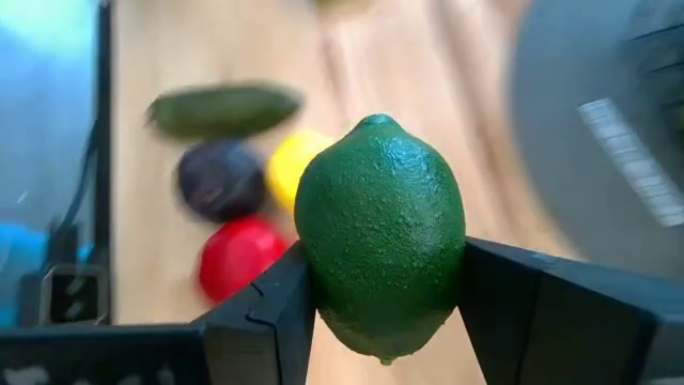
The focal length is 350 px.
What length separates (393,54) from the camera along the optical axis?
0.291m

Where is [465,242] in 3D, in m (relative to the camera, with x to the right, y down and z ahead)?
(0.032, 0.013, 0.093)

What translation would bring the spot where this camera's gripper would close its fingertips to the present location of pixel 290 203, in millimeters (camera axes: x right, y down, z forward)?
(-49, -11, 123)

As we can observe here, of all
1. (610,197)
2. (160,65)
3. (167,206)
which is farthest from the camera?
(160,65)

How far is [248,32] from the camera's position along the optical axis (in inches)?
12.83

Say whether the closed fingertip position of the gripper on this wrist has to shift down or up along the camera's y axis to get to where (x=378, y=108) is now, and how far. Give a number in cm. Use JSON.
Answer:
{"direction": "up", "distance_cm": 8.7}

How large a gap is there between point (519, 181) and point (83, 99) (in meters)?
0.410

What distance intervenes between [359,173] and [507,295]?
42 millimetres

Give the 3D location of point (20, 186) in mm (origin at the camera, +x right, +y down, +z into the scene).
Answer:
(-316, -6, 330)

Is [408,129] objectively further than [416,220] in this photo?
Yes

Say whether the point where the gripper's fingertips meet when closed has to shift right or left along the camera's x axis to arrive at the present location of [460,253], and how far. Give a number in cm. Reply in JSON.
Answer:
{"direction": "right", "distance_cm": 1.8}

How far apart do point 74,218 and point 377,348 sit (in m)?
0.309

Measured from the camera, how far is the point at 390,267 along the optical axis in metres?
0.081

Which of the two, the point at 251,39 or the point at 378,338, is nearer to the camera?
the point at 378,338

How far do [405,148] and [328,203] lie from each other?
0.079ft

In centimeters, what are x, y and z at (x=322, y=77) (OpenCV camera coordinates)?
(-2.2, -10.0, 29.9)

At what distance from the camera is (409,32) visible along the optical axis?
0.294m

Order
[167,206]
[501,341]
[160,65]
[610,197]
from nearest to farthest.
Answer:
1. [501,341]
2. [610,197]
3. [167,206]
4. [160,65]

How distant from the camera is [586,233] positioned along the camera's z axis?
231mm

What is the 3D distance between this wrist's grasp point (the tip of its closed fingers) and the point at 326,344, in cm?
16.4

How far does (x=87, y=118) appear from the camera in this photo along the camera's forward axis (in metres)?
0.337

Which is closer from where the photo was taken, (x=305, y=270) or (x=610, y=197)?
(x=305, y=270)

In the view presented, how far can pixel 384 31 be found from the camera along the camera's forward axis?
0.979ft

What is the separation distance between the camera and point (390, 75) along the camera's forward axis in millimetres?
287

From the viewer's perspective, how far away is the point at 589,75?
0.255 metres

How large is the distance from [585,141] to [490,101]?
7.2cm

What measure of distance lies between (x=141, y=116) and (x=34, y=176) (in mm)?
122
